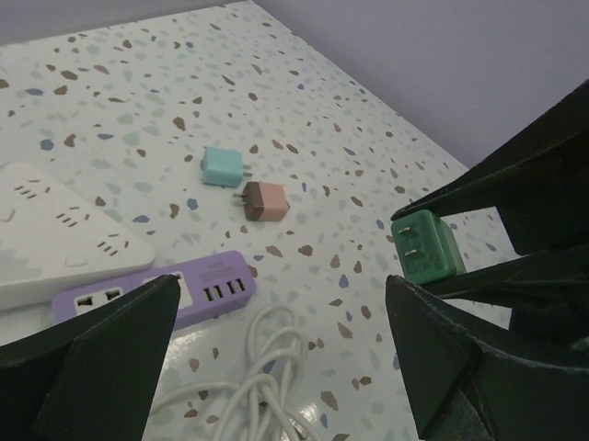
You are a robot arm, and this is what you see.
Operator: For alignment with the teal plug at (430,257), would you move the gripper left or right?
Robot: Right
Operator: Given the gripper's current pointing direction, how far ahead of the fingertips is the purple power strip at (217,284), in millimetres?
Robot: 93 millimetres
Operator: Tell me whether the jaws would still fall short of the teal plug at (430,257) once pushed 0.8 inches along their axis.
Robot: Yes
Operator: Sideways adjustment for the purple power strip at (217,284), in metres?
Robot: Left by 0.065 metres
